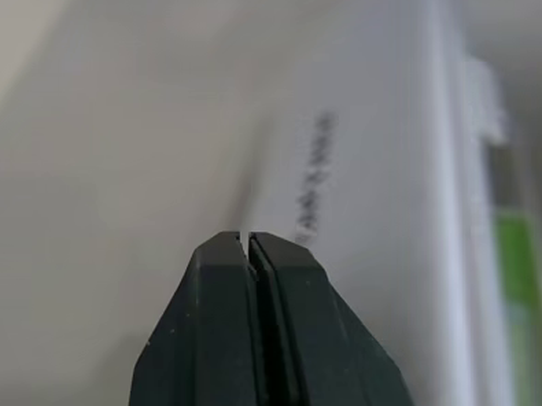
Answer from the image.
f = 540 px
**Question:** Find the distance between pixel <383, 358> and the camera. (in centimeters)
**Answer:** 6.9 centimeters from the camera.

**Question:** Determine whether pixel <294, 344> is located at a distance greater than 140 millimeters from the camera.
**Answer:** no

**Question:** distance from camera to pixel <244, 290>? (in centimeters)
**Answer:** It's about 7.2 centimeters away.

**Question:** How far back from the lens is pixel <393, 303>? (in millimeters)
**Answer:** Maybe 101 millimeters.

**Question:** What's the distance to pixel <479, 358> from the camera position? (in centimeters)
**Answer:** Maybe 9.0 centimeters.

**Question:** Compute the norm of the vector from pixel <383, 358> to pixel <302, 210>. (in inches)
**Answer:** Looks like 2.8 inches.

